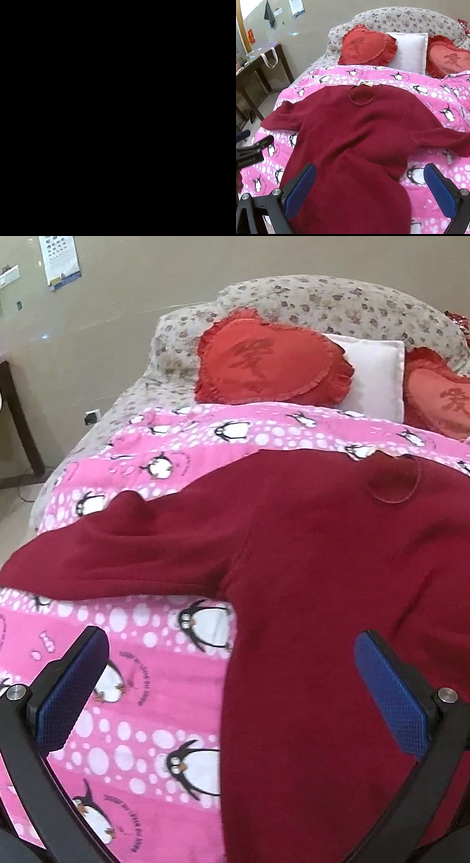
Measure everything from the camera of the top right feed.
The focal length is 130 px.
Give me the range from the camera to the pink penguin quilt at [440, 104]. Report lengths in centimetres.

Approx. 32.5 centimetres

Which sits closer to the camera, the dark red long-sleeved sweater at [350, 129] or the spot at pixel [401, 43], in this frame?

The dark red long-sleeved sweater at [350, 129]

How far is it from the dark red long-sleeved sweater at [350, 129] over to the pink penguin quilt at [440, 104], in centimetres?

Approx. 28.3 centimetres

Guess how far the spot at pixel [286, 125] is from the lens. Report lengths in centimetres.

Approx. 41.8 centimetres

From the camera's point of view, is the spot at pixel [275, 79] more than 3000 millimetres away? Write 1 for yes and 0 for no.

0

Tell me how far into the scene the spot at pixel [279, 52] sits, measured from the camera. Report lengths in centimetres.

Approx. 145.4 centimetres

